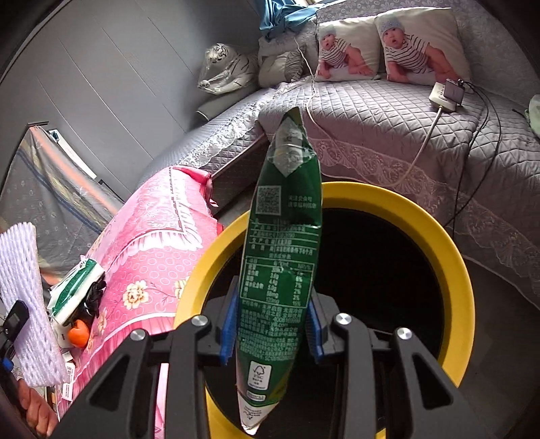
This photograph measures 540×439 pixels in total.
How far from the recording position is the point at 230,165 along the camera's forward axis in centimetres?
107.2

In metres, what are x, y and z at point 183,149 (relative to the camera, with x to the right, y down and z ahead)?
(-0.593, -0.550, 1.254)

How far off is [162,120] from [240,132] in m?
1.112

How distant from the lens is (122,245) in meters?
0.342

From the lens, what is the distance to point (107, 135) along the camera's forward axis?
1.321 m

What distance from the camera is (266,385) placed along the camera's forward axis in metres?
0.092

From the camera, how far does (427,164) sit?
34.2 centimetres

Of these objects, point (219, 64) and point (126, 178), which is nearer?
point (219, 64)

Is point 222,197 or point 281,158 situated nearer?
point 281,158

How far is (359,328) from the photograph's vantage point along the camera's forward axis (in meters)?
0.070

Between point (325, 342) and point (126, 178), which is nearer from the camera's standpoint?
point (325, 342)

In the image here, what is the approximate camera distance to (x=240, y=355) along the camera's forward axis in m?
0.096

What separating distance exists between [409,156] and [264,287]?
0.480 meters

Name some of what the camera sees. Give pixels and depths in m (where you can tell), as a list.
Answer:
- green pouch [282, 250]: 0.096 m
- yellow-rimmed bin [461, 270]

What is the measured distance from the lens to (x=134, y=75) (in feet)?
3.832

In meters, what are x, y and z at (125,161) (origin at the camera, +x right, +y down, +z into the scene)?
(-1.372, -0.645, 1.538)

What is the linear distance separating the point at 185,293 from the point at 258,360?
153 mm

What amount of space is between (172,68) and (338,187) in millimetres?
2064
